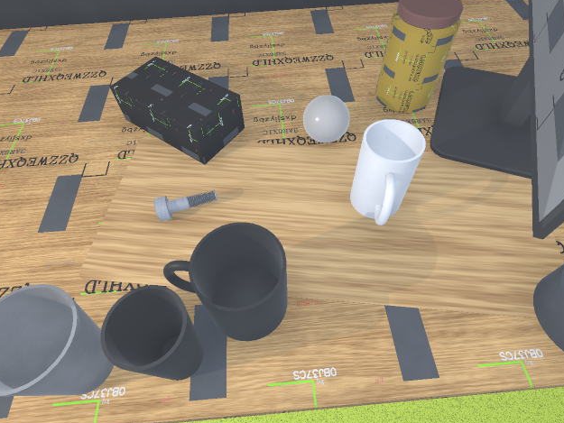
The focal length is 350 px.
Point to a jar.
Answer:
(417, 50)

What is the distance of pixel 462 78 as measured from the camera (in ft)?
1.921

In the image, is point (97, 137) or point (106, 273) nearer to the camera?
point (106, 273)

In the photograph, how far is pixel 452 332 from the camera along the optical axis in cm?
36.6

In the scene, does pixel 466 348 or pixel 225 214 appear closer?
pixel 466 348

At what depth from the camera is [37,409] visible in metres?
0.335

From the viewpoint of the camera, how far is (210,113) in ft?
1.547

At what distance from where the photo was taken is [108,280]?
16.05 inches

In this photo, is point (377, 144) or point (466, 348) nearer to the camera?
point (466, 348)

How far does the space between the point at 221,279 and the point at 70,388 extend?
0.550ft

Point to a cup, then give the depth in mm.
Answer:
[152, 335], 335 mm

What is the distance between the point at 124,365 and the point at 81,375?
80mm

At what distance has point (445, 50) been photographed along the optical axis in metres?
0.470

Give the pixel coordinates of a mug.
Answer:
[237, 280]

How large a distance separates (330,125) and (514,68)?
39.2 cm

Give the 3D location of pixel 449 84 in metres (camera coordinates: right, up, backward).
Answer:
(0.275, 0.209, -0.577)

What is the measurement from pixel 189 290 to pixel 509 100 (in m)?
0.512

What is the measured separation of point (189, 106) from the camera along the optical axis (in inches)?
18.89

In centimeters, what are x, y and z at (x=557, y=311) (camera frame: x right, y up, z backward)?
(26.8, -9.8, -34.4)

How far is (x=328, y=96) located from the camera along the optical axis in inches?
18.95
